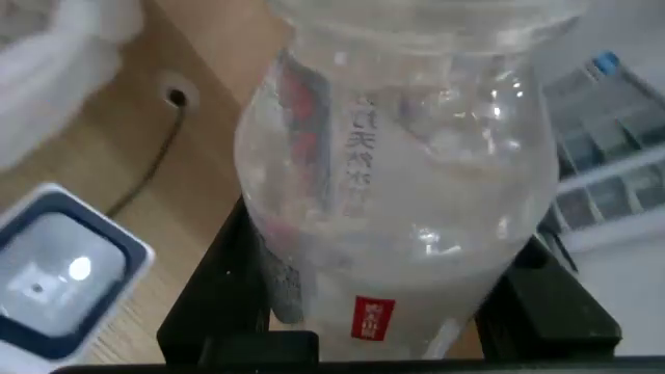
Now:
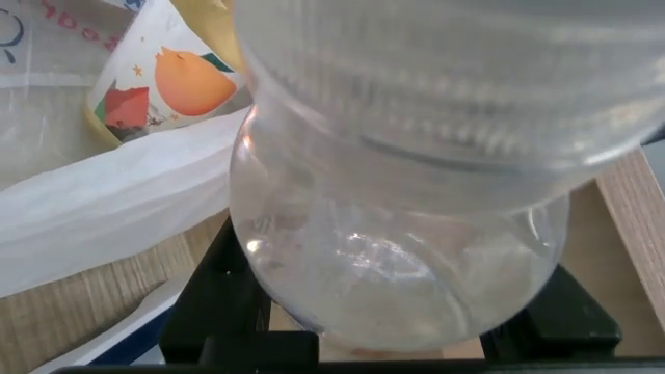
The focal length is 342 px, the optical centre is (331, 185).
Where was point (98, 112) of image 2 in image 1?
out of view
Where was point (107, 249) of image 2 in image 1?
out of view
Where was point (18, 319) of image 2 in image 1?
out of view
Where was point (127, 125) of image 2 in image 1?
out of view
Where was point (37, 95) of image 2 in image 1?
out of view
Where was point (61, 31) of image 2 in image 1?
out of view
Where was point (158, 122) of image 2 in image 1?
out of view
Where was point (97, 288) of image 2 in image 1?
out of view
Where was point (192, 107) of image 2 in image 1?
out of view
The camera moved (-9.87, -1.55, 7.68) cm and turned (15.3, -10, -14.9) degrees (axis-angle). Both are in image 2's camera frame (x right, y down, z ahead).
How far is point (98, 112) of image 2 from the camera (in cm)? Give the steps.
In image 1: out of view, so can't triangulate
Depth by eye ≈ 21.5 cm
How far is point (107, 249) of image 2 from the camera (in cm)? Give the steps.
In image 1: out of view, so can't triangulate
Depth by eye ≈ 16.2 cm
